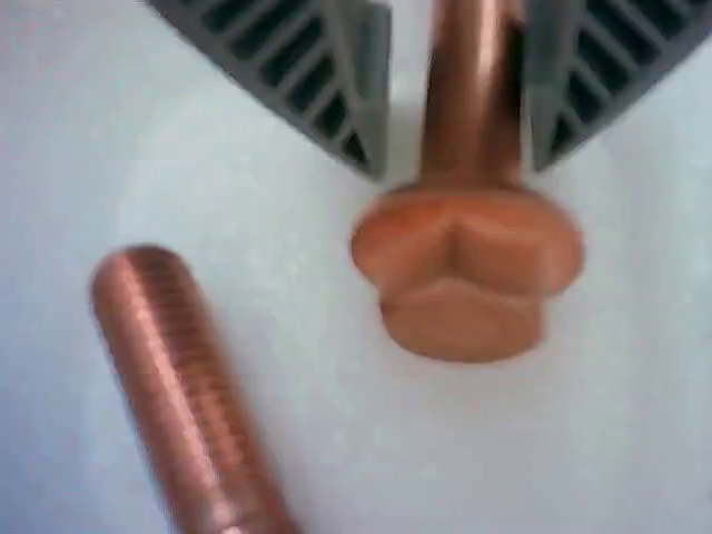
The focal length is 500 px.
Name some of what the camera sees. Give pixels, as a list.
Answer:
- copper bolt [463,267]

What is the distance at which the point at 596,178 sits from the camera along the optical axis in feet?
0.372

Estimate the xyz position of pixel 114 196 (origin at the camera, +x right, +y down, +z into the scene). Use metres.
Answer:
(-0.054, -0.015, 0.119)

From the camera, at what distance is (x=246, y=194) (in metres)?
0.118

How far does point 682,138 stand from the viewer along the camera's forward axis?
109 mm

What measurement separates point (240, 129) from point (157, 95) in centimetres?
1.9

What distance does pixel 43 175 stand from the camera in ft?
0.384

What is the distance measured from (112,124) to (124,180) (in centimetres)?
1.3

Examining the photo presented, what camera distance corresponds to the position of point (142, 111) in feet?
0.370

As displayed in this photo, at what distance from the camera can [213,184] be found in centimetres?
11.8

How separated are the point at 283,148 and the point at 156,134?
2.9 cm

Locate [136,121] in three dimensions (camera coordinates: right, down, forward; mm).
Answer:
(-46, -31, 113)

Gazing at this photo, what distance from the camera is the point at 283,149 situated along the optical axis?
0.115 m

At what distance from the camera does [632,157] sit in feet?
0.364
